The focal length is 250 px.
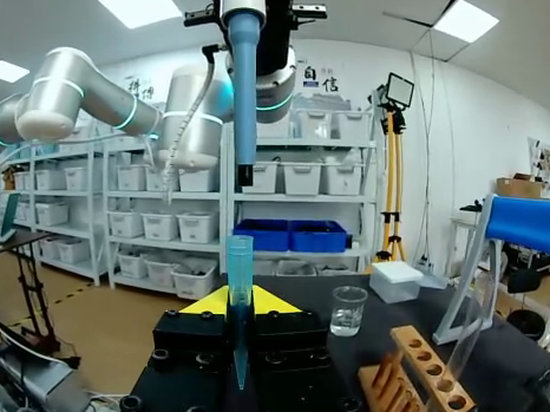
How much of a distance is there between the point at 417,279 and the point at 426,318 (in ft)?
0.375

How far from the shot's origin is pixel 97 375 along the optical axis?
0.844 m

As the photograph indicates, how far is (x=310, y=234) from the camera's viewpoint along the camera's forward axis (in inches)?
70.36

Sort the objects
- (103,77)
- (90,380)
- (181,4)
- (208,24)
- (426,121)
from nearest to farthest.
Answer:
(103,77), (90,380), (181,4), (208,24), (426,121)

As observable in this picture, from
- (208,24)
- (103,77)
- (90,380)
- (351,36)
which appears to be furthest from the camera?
(351,36)

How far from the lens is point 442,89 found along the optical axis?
7.423 feet

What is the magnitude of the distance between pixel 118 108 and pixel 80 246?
2.575 m

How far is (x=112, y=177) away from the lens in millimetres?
2174

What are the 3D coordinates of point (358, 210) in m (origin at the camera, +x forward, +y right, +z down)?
(2.362, 0.822, 0.049)

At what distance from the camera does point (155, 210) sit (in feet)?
7.637

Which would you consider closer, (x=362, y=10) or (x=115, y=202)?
(x=362, y=10)

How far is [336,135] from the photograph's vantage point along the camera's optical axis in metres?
1.856

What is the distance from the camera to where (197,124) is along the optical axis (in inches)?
13.44

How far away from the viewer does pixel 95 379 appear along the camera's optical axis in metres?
0.810

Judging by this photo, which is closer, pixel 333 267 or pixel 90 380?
pixel 90 380

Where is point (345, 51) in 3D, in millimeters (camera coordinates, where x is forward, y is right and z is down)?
(2254, 817, -1649)

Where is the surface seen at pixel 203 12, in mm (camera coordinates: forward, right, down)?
(182, -63, -190)

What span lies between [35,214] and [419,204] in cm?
450.2

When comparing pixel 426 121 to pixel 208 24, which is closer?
pixel 208 24

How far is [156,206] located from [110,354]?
1.587m

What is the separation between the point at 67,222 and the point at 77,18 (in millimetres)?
2419

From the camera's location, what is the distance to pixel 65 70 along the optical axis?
0.286 m

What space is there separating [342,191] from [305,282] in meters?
1.236
